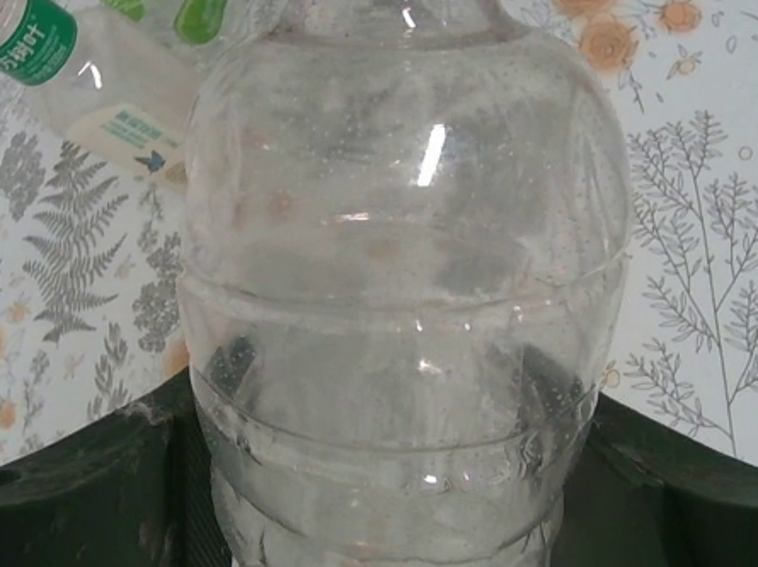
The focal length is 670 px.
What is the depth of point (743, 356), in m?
0.305
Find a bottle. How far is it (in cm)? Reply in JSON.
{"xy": [109, 91], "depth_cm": 32.1}
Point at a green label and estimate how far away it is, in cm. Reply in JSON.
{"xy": [34, 53], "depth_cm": 29.3}
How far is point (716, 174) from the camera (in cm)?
32.6
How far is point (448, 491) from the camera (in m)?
0.083
